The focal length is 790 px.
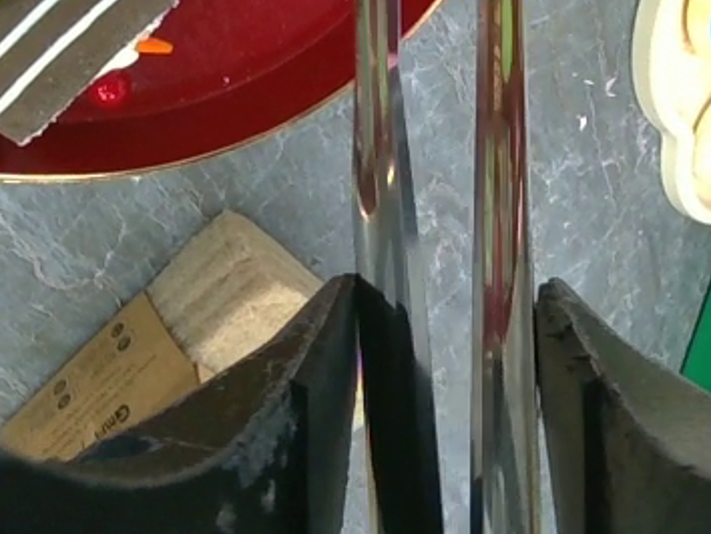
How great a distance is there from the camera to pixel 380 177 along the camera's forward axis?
0.427ft

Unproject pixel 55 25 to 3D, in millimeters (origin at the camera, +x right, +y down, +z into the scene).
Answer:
(-83, -67, 224)

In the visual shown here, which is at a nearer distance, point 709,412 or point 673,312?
point 709,412

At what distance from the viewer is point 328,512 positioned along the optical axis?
0.366ft

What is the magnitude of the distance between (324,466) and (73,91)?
0.558 feet

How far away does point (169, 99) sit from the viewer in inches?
11.02

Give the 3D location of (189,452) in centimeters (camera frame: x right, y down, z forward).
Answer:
(-1.5, 1.7, 7.7)

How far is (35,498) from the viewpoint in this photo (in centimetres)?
4.2

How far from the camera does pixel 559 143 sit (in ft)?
1.332

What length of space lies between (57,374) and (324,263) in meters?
0.116

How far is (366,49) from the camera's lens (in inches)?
5.19

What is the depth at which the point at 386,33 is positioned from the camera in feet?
0.430

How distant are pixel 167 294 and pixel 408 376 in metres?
0.195

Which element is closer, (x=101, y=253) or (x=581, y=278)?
(x=101, y=253)

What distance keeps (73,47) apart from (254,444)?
18.4 centimetres

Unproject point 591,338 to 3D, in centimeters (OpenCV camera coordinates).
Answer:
(3.3, 1.0, 10.9)

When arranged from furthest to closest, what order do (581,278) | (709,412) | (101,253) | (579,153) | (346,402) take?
(581,278) > (579,153) > (101,253) > (346,402) > (709,412)

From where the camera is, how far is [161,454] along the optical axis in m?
0.076

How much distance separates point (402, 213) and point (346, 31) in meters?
0.184

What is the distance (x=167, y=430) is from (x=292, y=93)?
0.712 feet

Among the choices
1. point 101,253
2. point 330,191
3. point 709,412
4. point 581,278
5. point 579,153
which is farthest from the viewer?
point 581,278

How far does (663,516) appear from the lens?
5.9 centimetres

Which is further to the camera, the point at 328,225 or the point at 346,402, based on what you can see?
the point at 328,225
